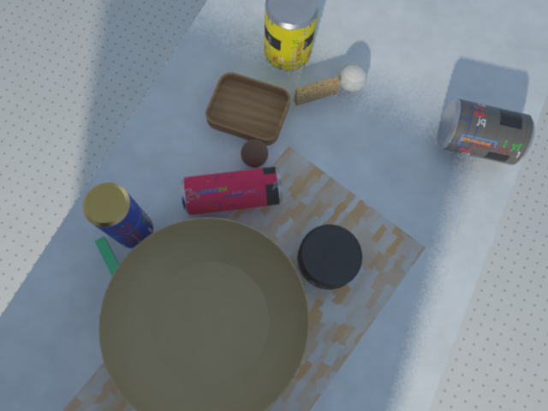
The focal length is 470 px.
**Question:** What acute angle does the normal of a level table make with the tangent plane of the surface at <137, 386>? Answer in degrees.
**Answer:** 37

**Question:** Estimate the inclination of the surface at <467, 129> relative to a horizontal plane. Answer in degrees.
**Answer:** 33

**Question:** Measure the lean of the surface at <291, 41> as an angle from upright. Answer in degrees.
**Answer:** 0

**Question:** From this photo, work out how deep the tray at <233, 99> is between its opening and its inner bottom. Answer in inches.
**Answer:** 0.6

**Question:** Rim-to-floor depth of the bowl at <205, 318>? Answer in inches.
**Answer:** 2.3

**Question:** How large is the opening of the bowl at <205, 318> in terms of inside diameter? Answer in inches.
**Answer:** 9.7

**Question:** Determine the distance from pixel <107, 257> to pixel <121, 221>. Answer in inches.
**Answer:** 5.3

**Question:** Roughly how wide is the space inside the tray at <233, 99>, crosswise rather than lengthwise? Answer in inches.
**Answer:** 3.2

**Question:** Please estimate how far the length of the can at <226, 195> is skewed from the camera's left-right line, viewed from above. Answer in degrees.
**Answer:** 8

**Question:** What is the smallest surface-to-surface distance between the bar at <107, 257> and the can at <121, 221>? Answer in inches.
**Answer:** 0.5

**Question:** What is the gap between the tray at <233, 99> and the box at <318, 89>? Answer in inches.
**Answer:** 0.3

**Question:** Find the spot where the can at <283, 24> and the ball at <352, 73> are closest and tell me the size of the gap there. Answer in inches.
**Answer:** 2.1

